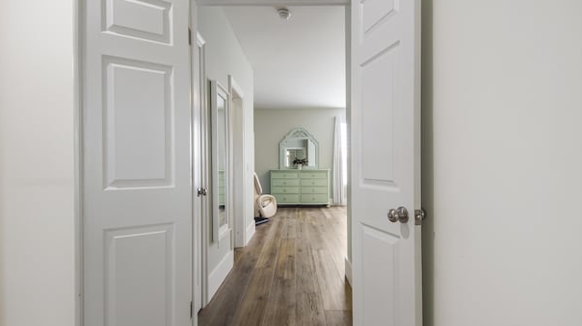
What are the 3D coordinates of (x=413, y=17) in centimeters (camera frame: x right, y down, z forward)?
(45, -54, 103)

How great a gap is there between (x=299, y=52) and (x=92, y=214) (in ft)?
10.4

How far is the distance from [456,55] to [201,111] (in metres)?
1.55

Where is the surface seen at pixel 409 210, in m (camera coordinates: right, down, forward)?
(0.45, 0.18, 1.05)

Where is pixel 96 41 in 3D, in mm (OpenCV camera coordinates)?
(-905, -565, 1281)

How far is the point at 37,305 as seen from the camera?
53.7 inches

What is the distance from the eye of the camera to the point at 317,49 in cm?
364

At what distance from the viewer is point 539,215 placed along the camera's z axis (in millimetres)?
662

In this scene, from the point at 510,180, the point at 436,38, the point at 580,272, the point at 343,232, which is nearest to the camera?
the point at 580,272

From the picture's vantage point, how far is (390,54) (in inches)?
45.8

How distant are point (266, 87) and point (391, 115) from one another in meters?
4.43

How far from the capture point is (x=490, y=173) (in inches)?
31.9

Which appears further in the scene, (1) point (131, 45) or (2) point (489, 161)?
(1) point (131, 45)

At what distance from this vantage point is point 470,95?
2.92ft

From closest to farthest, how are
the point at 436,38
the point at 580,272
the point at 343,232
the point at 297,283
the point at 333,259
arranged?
the point at 580,272, the point at 436,38, the point at 297,283, the point at 333,259, the point at 343,232

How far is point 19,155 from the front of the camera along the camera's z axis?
1.37 metres

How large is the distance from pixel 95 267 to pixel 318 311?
141 centimetres

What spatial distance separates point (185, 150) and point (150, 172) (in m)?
0.20

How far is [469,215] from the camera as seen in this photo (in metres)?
0.90

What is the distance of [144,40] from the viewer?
4.46 feet

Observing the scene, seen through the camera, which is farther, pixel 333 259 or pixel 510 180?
pixel 333 259

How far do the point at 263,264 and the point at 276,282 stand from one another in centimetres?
46

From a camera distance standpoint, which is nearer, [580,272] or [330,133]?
[580,272]
